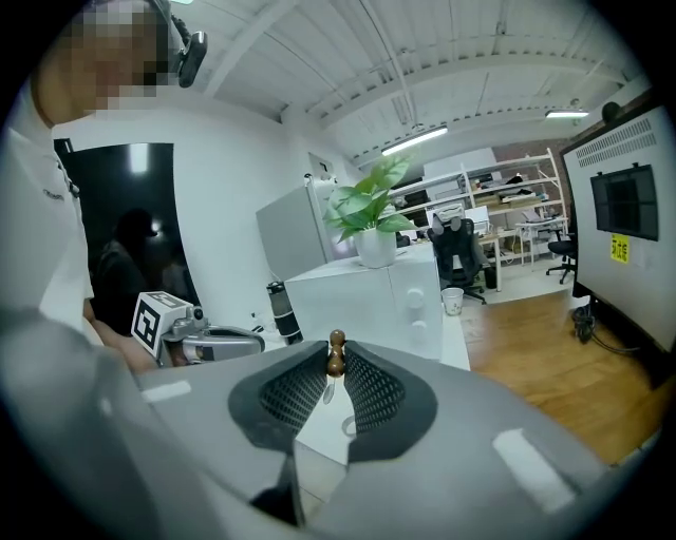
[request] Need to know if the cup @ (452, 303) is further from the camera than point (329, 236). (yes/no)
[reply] no
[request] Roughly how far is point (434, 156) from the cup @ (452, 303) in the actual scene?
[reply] 407.5 cm
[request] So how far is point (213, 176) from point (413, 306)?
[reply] 136.2 cm
